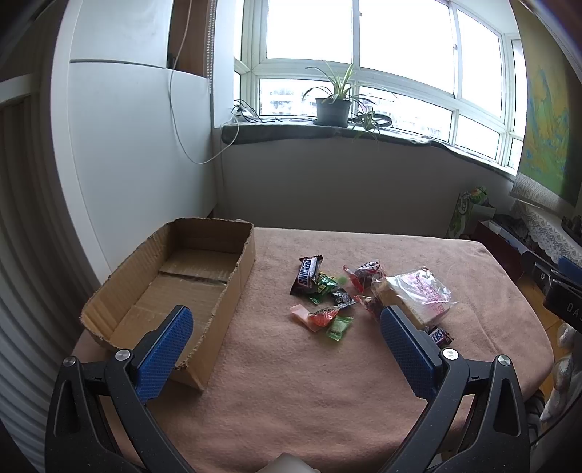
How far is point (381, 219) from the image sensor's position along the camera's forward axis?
909mm

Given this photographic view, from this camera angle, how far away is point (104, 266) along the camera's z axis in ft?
0.950

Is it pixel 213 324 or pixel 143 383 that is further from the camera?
pixel 213 324

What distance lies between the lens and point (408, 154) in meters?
0.754

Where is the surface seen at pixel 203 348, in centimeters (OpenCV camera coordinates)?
(-7.6, 9.7, 17.8)

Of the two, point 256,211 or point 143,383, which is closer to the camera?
point 143,383

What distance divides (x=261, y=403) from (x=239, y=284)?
157 millimetres

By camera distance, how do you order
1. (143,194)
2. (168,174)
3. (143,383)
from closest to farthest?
(143,383) → (143,194) → (168,174)

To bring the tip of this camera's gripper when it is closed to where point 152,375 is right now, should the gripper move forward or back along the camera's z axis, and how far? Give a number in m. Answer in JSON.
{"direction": "back", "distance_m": 0.067}

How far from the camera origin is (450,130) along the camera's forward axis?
4.263 feet

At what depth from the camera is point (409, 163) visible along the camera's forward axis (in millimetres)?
771

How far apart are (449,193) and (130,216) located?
1.179m

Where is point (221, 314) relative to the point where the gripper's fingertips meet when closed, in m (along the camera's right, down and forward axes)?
(-0.069, 0.042, 0.092)

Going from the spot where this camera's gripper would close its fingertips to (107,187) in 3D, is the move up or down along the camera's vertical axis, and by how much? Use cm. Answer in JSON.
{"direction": "up", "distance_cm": 13.1}

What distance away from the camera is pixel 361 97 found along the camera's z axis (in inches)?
24.97

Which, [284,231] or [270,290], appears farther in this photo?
[284,231]

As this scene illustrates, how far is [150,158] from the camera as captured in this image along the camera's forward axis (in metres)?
0.414

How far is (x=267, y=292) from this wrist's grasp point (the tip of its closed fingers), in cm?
19.5

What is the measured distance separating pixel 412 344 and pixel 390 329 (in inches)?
0.80

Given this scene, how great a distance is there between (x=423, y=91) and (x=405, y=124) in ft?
1.087

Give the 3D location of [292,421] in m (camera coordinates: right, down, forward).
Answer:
(0.006, 0.171, 0.164)

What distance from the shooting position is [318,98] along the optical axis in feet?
2.451

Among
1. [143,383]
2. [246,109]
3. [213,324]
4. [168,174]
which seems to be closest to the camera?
[143,383]

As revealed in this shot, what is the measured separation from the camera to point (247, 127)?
2.427ft

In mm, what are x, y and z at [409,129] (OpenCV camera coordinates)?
(931, -852, 1359)

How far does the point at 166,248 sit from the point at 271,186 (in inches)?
22.27

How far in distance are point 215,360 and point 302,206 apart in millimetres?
747
